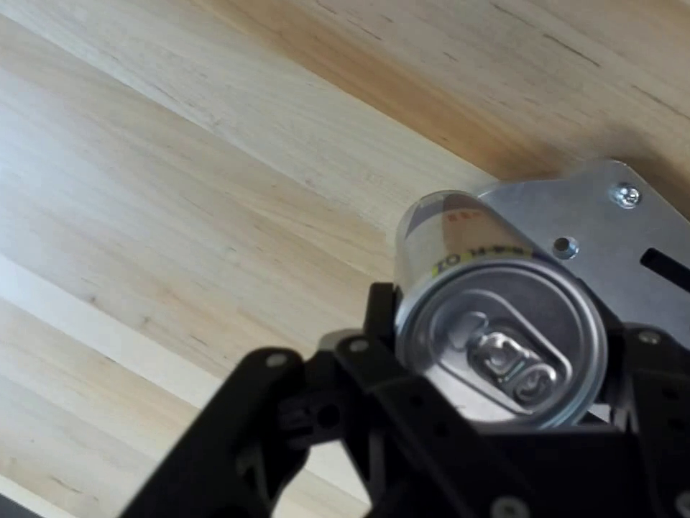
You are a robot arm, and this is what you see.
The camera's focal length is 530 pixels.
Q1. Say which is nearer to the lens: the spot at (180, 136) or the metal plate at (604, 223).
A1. the metal plate at (604, 223)

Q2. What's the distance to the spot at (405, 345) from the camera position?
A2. roughly 13.4cm

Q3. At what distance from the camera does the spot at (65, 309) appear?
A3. roughly 43.3cm

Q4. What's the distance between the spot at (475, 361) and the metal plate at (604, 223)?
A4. roughly 22.2cm

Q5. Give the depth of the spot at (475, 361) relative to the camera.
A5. roughly 13.3cm

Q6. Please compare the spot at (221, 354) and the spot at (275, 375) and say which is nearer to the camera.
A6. the spot at (275, 375)

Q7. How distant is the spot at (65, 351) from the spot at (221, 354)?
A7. roughly 13.5cm

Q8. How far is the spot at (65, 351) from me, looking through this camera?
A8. roughly 44.4cm

